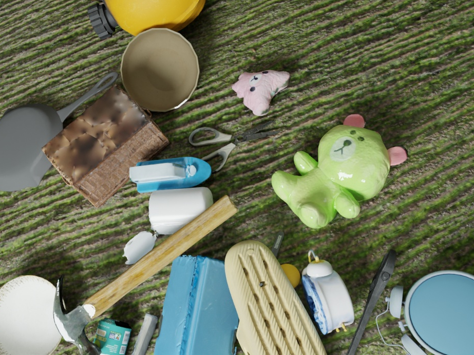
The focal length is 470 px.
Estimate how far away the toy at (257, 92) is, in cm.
85.7
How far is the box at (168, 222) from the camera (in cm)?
78.6
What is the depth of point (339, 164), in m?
0.700
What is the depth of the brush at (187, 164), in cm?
81.8
